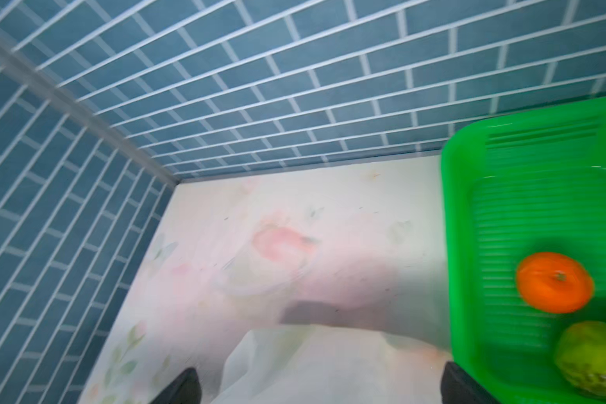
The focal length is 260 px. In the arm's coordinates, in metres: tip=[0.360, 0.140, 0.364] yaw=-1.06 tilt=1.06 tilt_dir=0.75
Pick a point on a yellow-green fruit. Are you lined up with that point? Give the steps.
Yellow-green fruit: pixel (603, 360)
Going straight down, the gripper lands at: (413, 391)
Offset right in the picture ≈ 0.195 m
Offset up in the picture ≈ 0.021 m
Picture right, in the arm's axes = (cos(yaw), sin(yaw)) = (cos(-1.06), sin(-1.06)) = (0.489, -0.872)
Picture up, in the arm's axes = (-sin(yaw), cos(yaw)) = (0.872, 0.489)
Move = offset right × picture right + offset up × picture up = 0.195 × (0.489, -0.872) + 0.021 × (0.872, 0.489) = (0.114, -0.160) m
Goal = tip + move = (0.360, 0.140) + (0.114, -0.160) = (0.474, -0.020) m
Distance to move = √(0.114² + (-0.160)²) = 0.196 m
Lined up (within 0.02 m)? 0.196 ≥ 0.02, so no
